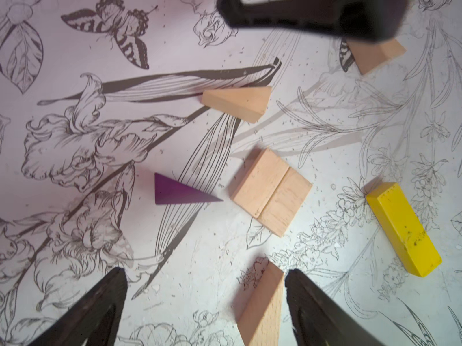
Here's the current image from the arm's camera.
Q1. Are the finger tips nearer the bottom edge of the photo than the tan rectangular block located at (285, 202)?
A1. Yes

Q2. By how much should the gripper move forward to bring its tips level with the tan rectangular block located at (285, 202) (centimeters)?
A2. Approx. 9.4 cm

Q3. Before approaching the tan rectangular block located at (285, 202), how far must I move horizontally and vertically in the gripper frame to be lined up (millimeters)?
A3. 75 mm to the right / 25 mm down

